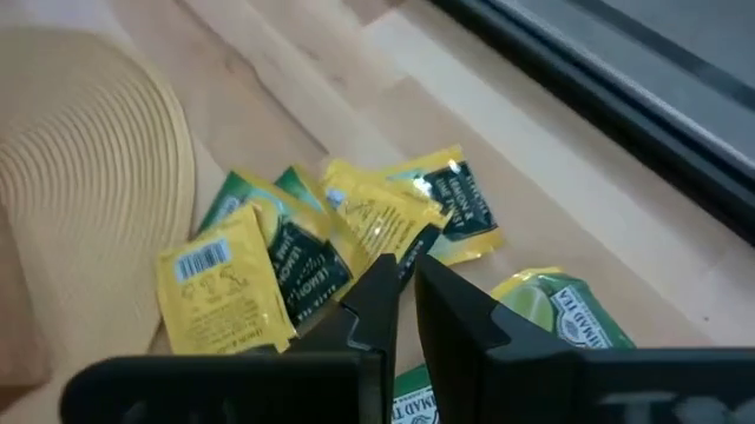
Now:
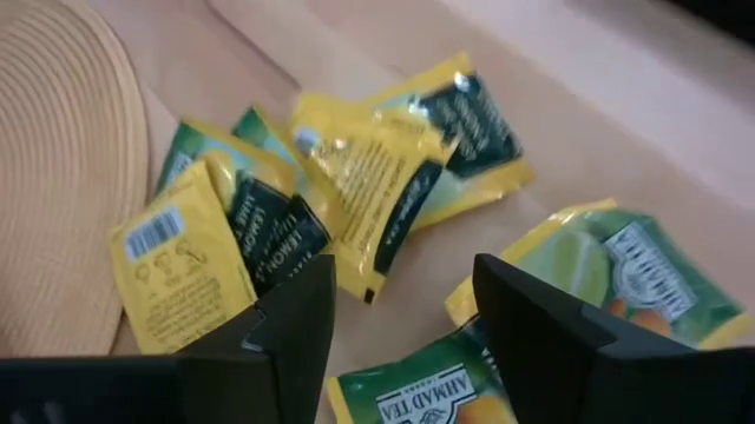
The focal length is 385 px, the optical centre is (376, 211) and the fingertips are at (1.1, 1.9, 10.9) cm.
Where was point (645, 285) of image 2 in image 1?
[578, 330]
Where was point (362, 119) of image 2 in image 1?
[380, 187]
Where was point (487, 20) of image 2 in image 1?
[476, 124]
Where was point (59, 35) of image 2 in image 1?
[124, 86]
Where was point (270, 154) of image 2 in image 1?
[306, 205]
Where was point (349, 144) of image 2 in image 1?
[370, 205]
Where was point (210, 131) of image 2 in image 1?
[256, 181]
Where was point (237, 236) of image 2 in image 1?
[275, 267]
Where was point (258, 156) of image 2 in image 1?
[297, 205]
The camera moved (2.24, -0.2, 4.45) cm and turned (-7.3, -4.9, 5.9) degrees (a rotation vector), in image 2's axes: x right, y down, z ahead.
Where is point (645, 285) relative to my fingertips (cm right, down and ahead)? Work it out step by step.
Match in image 1: (578, 330)
Lens distortion: small
With the camera's turn undone = (578, 330) rotated by (7.3, 4.9, -5.9) degrees = (625, 259)
Parallax in y = 259 - 285 = -26 px
Pixels from centre = 259 - 211 = 48 px
Depth = (focal length × move down - pixels from centre × move ahead) / parallax = (385 × (-0.2) - 48 × 4.45) / (-26) = (-77 - 213.6) / (-26) = -290.6 / (-26) = 11.2 cm
Right of the camera ≈ 8.0 cm
Down from the camera ≈ 2.2 cm
Offset = (right, down, depth) - fingertips = (8.0, 2.2, 11.2) - (1.1, 1.9, 10.9) = (6.9, 0.3, 0.3) cm
If I closed now, would that point be between the fingertips? no
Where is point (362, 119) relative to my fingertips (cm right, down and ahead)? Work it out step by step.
Match in image 1: (380, 187)
Lens distortion: small
With the camera's turn undone = (380, 187) rotated by (7.3, 4.9, -5.9) degrees = (408, 135)
Parallax in x = 408 - 362 = 46 px
Pixels from centre = 408 - 376 = 32 px
Depth = (focal length × move right - pixels from centre × move ahead) / parallax = (385 × 2.24 - 32 × 4.45) / 46 = (862.4 - 142.4) / 46 = 720 / 46 = 15.7 cm
Right of the camera = (x - centre x) × depth / focal length = (362 - 376) × 15.7 / 385 = -0.6 cm
Down from the camera = (y - centre y) × depth / focal length = (119 - 211) × 15.7 / 385 = -3.8 cm
Offset = (right, down, depth) - fingertips = (-0.6, -3.8, 15.7) - (1.1, 1.9, 10.9) = (-1.7, -5.7, 4.8) cm
If I closed now, would that point be between the fingertips? no
